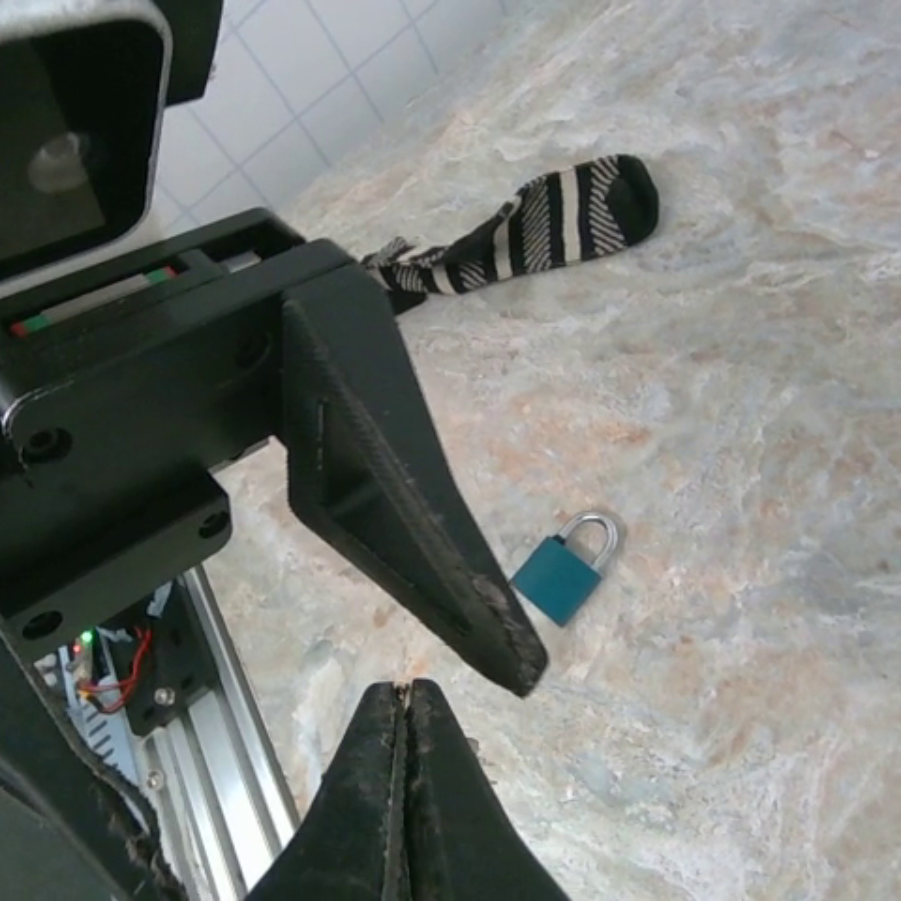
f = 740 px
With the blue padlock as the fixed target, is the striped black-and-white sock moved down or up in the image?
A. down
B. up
A
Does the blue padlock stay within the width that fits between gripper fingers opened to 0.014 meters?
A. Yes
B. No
B
